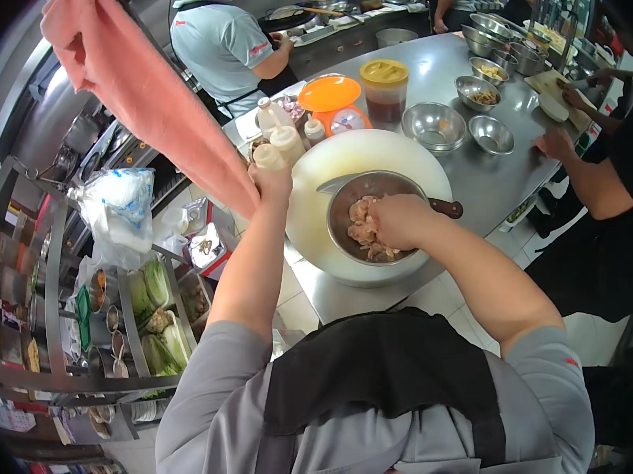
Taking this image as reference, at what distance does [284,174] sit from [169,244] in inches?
47.33

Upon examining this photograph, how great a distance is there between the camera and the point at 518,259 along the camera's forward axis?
108.0 centimetres

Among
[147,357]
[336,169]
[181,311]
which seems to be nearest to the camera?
[336,169]

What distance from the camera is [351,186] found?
1.471 ft

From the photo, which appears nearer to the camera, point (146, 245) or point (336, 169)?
point (336, 169)

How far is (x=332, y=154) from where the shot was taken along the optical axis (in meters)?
0.53

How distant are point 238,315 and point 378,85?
0.63 m

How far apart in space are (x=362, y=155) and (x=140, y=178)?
2.404 ft

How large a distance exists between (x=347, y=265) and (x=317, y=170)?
0.23 meters

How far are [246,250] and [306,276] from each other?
0.793 ft

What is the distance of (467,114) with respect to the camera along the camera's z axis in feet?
2.20

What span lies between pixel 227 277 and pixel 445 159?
0.64 m

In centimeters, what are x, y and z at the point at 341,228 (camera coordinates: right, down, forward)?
(4.4, -1.5, 43.0)

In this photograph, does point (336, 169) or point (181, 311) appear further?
point (181, 311)

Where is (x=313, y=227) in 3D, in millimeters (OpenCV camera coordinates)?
(-5, -19, 479)

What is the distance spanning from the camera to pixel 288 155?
1.694ft

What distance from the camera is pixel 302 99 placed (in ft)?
1.88

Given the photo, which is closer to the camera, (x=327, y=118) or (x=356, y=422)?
(x=356, y=422)

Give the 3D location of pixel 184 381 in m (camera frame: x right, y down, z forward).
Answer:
(-0.147, 0.159, 0.205)

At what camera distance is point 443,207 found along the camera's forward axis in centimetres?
40.9

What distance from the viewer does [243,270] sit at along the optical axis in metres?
0.34

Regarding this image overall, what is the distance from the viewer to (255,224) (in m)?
0.39

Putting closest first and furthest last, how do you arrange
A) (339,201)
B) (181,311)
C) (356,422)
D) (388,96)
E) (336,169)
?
1. (356,422)
2. (339,201)
3. (336,169)
4. (388,96)
5. (181,311)
